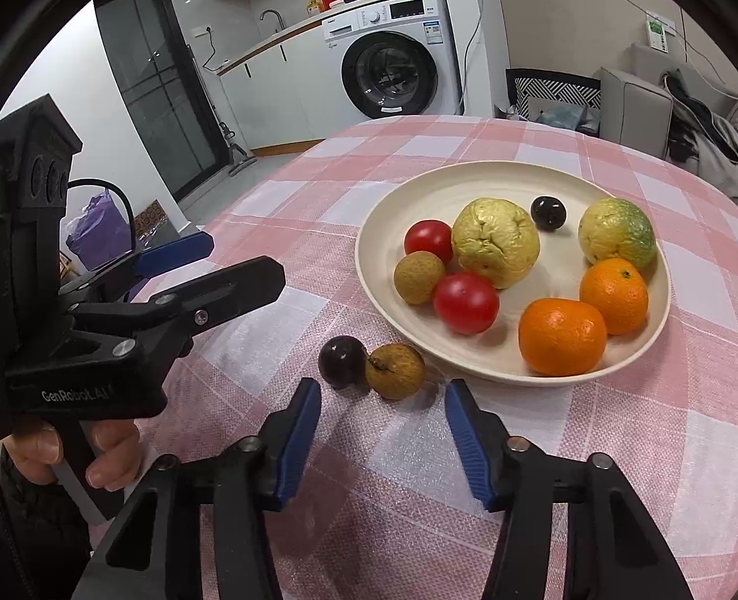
In the actual world, pixel column 333, row 231 is how far from pixel column 372, row 248? 73 mm.
In terms of distance from the camera, does pixel column 268, row 319 exceed pixel column 383, row 529? Yes.
Is pixel column 333, row 231 at a shallower depth than pixel column 372, row 248? No.
Give me the range from the camera to pixel column 182, row 293. 88 mm.
what is distance of pixel column 349, row 62 to the camera 1077 mm.
Where along the depth axis is pixel column 436, row 319, counting from the camera? 155 mm.
